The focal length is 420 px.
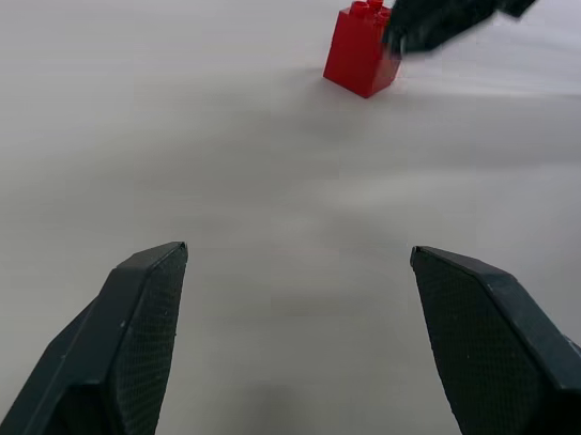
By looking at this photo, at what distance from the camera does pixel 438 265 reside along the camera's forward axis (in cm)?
8.9

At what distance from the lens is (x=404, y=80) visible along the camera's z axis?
0.857 ft

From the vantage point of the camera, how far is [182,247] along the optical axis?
95 millimetres

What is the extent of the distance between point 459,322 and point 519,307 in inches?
0.49

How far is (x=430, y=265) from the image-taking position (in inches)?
3.68

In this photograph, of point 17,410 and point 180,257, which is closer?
point 17,410

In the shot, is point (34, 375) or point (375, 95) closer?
point (34, 375)

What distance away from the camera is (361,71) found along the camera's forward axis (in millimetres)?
239

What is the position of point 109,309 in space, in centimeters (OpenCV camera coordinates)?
(-2.9, 1.5, 6.5)

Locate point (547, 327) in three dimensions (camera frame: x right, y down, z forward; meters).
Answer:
(0.039, 0.017, 0.065)

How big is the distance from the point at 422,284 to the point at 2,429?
82 mm

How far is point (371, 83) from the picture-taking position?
0.778 feet

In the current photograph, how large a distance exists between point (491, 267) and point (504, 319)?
1.5cm

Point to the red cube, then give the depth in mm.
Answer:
(363, 50), 235 mm

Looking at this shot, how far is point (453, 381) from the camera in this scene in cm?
8.0

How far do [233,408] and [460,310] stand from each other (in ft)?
0.19

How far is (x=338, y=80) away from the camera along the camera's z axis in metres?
0.25

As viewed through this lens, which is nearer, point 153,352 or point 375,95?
point 153,352
